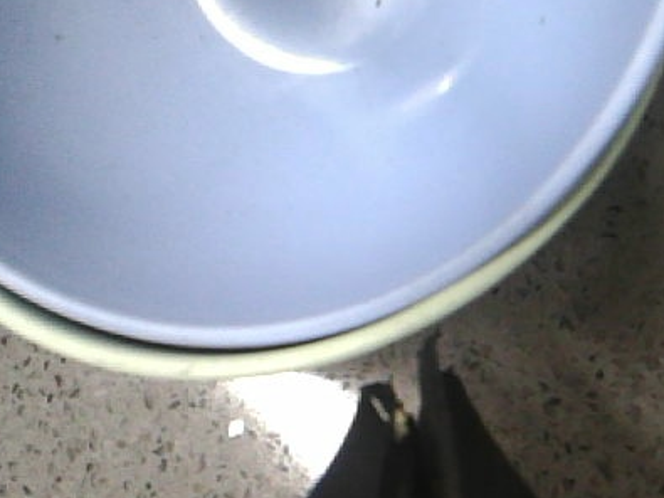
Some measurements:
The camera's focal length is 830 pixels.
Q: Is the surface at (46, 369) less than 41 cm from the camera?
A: Yep.
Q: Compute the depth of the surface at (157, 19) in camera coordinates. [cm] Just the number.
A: 16.5
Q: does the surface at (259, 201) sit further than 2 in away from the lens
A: Yep.
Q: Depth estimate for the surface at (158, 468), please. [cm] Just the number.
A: 17.2
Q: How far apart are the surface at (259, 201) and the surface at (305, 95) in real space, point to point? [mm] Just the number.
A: 31
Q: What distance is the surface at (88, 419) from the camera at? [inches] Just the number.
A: 7.0
